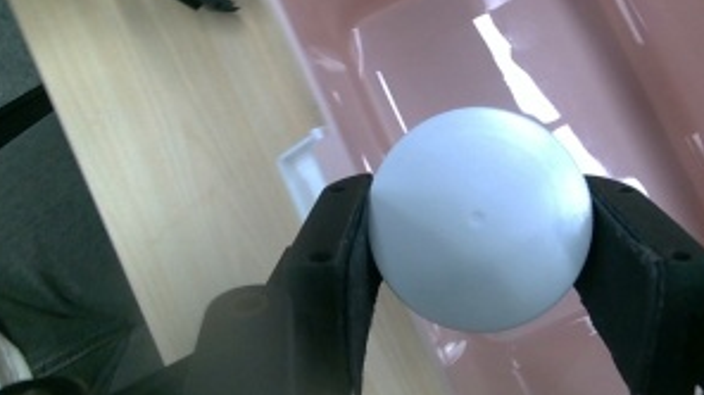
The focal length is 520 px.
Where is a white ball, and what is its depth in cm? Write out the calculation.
Position in the image: (481, 201)
Edge pixels: (480, 108), (480, 331)
Size in pixels = 331 - 108 = 223 px
Real size ≈ 3.7 cm
Distance from the camera = focal length * real size / size in pixels = 520 * 3.7 / 223 = 8.6 cm
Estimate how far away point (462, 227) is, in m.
0.08
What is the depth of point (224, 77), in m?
0.31
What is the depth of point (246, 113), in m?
0.31
